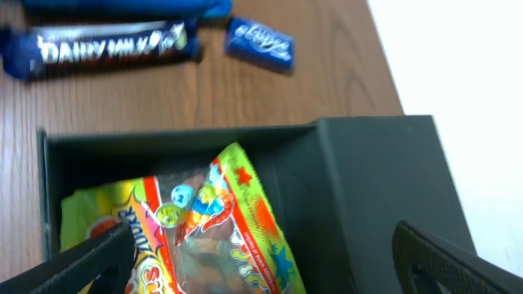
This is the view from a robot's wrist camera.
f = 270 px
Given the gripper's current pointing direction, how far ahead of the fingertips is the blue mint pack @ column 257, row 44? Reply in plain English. The blue mint pack @ column 257, row 44 lies ahead of the gripper tips, along the gripper axis, by 22.7 cm.
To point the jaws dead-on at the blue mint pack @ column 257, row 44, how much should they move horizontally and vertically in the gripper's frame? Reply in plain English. Aligning the claw with the blue mint pack @ column 257, row 44 in the gripper's frame takes 0.4 cm to the left and 5.2 cm up.
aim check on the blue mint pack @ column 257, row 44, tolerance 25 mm No
